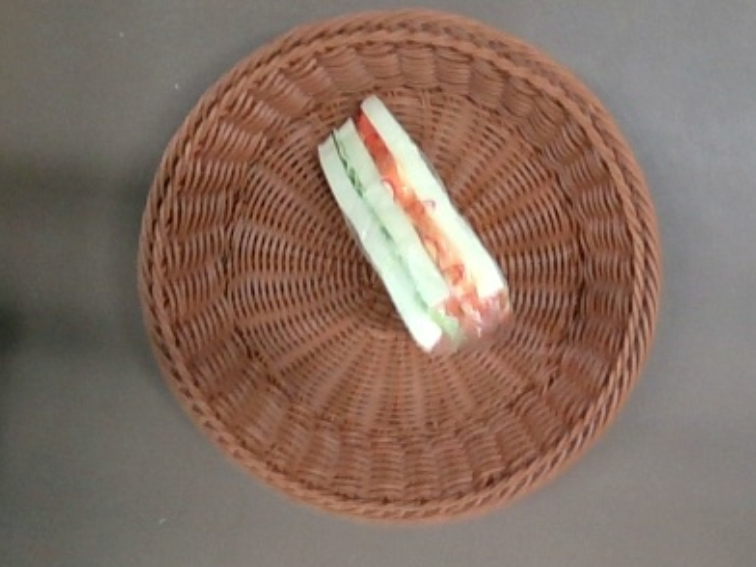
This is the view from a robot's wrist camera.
Grasp planning: width of the basket located at [598, 261]?
29.1 centimeters

Find the depth of the sandwich located at [409, 226].
37.1 centimeters

